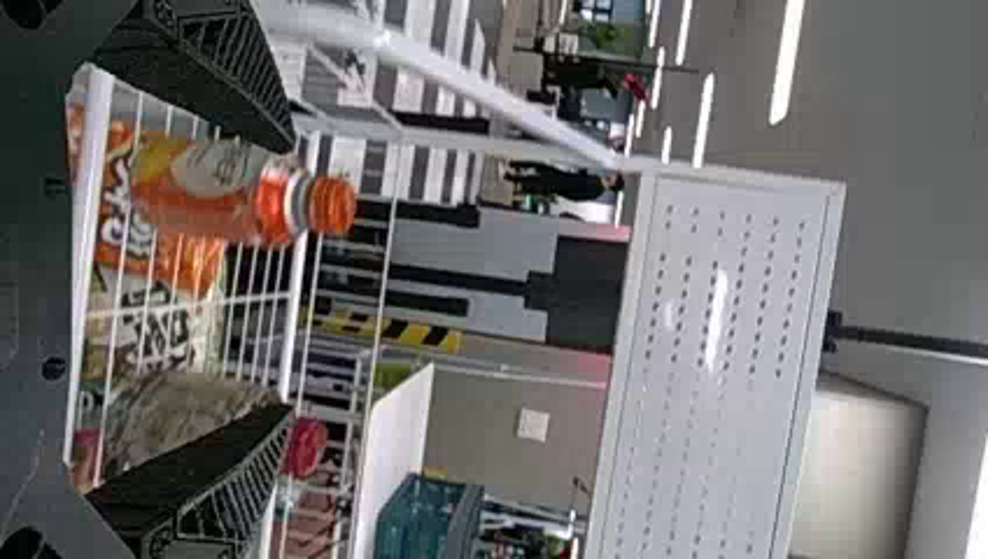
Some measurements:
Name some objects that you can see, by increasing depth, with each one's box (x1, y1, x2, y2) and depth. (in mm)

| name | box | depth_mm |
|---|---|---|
| orange juice bottle | [130, 133, 357, 247] | 298 |
| white perforated metal panel | [590, 175, 841, 559] | 488 |
| orange snack bag | [68, 107, 226, 298] | 515 |
| teal plastic crate | [375, 475, 482, 559] | 1394 |

